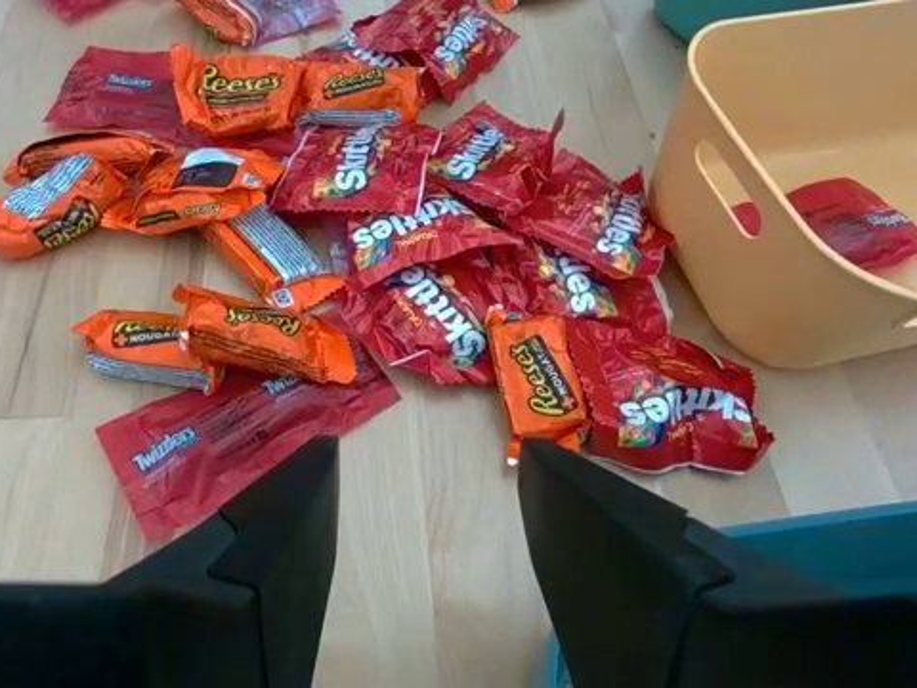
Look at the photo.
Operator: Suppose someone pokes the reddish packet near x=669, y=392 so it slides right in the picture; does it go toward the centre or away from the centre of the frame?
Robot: away from the centre
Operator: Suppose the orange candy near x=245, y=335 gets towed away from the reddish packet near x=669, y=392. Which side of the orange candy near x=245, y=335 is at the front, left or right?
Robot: left
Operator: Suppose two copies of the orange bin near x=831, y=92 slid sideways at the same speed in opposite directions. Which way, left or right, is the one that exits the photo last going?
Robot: left
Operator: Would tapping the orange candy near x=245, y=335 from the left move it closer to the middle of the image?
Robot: yes
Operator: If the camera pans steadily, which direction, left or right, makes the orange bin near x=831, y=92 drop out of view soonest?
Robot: left
